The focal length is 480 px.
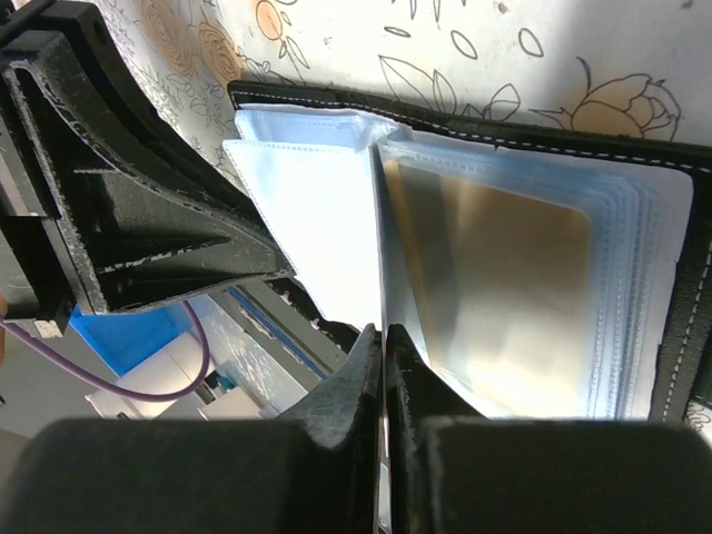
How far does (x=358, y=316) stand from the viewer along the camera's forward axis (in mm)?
207

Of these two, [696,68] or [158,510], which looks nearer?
[158,510]

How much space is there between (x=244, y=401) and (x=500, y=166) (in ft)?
2.023

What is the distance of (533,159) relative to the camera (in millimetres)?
100

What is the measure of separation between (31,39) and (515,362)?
0.168 metres

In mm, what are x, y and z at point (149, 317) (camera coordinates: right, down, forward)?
(-326, 81, 784)

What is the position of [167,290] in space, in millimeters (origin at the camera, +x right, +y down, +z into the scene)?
(-78, 10, 205)

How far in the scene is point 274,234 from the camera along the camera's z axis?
7.57 inches

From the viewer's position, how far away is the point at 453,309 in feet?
0.506

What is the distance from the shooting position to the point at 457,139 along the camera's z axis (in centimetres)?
11.3

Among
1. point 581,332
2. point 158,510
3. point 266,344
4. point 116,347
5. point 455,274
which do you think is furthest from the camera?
point 116,347

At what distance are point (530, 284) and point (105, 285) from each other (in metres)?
0.154

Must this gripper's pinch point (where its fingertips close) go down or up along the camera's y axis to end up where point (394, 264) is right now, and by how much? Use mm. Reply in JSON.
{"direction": "up", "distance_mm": 21}

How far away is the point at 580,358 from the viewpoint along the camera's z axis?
12.2 cm

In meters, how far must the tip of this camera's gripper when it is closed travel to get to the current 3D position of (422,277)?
0.022

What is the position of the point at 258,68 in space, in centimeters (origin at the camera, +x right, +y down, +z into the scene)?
(-3.2, -6.7, 16.4)

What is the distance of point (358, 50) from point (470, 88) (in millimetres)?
35

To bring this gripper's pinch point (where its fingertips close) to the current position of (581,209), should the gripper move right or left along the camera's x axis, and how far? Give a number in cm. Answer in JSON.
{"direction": "right", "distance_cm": 3.8}

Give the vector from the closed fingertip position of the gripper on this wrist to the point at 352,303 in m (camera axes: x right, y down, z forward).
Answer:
(-0.011, -0.005, 0.052)

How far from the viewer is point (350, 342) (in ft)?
0.852

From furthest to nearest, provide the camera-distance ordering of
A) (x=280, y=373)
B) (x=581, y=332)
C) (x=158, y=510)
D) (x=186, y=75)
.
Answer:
(x=280, y=373), (x=186, y=75), (x=581, y=332), (x=158, y=510)

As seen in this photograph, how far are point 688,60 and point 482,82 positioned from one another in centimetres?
4.0

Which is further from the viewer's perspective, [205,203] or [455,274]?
[205,203]

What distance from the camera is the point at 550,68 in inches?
3.45

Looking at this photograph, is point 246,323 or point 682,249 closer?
point 682,249

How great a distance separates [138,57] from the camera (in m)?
0.240

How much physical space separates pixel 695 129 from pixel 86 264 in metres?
0.183
